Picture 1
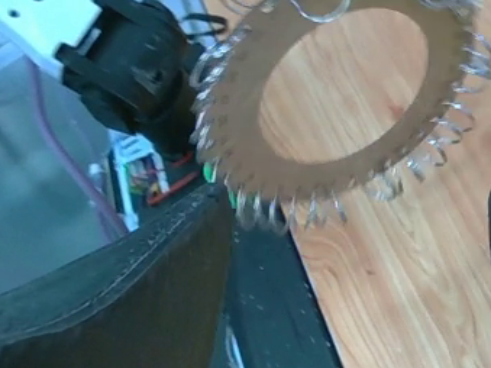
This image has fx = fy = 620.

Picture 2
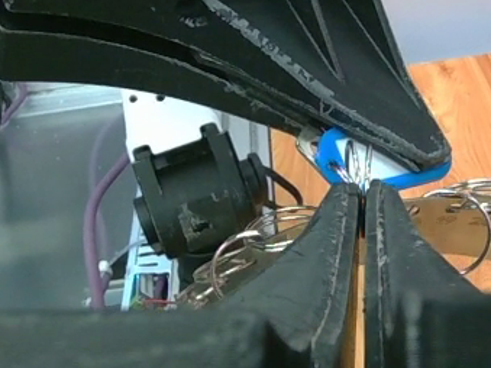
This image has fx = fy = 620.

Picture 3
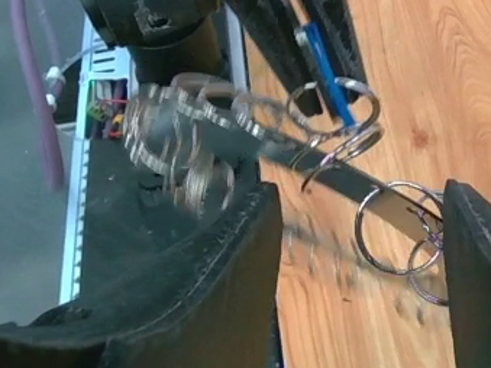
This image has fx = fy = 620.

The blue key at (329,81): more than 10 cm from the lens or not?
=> yes
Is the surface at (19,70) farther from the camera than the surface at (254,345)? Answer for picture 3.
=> yes
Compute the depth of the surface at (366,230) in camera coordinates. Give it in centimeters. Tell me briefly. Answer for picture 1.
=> Roughly 44.6 cm.
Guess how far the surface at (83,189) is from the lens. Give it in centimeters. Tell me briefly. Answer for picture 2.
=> 65.2 cm, roughly.
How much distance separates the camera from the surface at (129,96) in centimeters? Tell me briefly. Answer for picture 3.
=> About 49.9 cm from the camera.
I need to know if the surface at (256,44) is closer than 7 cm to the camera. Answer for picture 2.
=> no
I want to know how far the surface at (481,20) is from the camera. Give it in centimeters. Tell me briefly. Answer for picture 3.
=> About 47.1 cm from the camera.
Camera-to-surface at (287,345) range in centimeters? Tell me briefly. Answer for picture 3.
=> I'd estimate 37.8 cm.
